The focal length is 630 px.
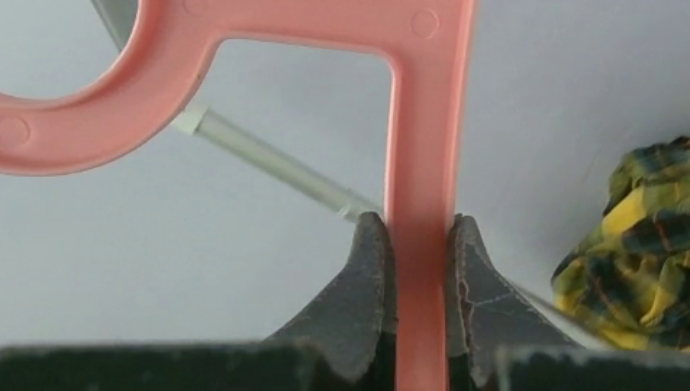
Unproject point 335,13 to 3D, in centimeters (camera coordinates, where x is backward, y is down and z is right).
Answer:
(-12.1, -3.5, -0.2)

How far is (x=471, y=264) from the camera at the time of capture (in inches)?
4.25

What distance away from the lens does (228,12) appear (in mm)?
123

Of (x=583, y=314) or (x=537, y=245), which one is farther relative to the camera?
(x=537, y=245)

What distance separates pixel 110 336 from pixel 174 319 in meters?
0.072

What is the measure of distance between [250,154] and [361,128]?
17.4cm

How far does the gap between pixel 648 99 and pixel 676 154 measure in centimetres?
11.1

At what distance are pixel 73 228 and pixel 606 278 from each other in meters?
0.525

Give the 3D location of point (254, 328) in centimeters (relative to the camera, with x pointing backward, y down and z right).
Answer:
(-72.2, 14.5, -9.6)

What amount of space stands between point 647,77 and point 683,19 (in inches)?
2.61

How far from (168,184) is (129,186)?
0.124ft

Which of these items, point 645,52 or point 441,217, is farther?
point 645,52

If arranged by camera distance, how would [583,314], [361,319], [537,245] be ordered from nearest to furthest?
[361,319] < [583,314] < [537,245]

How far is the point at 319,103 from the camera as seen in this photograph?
617mm

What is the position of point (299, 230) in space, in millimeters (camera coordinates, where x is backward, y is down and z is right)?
(-673, 36, -45)

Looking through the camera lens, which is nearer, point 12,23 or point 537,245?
point 12,23

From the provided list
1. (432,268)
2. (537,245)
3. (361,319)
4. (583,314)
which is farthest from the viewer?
(537,245)

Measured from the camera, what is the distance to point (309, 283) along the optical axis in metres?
0.699

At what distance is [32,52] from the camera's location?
60.7 centimetres

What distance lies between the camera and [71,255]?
689mm

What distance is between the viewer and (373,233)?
0.404 feet

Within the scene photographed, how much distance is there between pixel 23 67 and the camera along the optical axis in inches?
24.11

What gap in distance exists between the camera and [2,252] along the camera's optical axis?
69.0 cm
